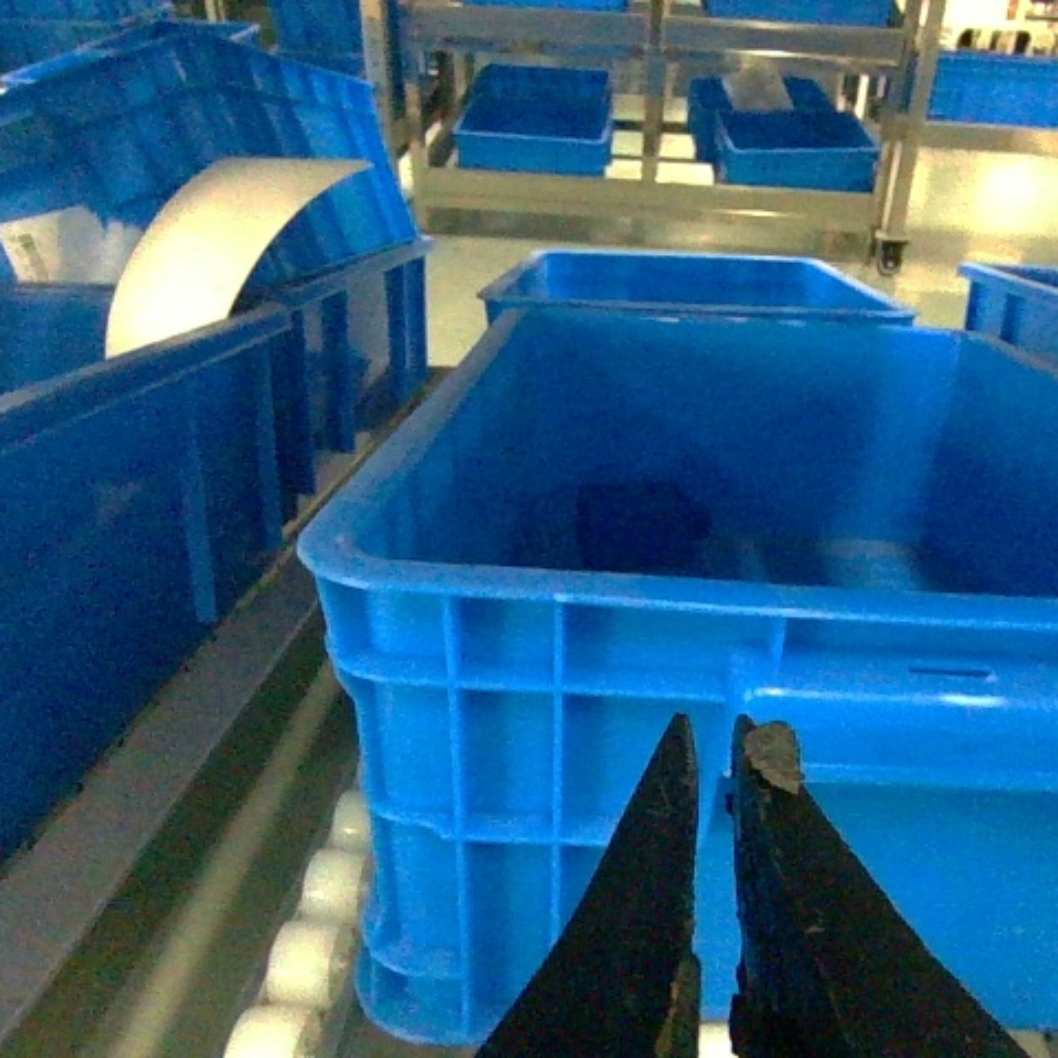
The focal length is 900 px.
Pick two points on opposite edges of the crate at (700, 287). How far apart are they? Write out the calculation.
Physical span ≈ 33.1 cm
Edge pixels: (488, 287), (869, 287)
Span in the image = 869 - 488 = 381 px
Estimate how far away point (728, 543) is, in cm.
63.2
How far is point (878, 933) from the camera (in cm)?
6.8
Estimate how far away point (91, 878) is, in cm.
30.8
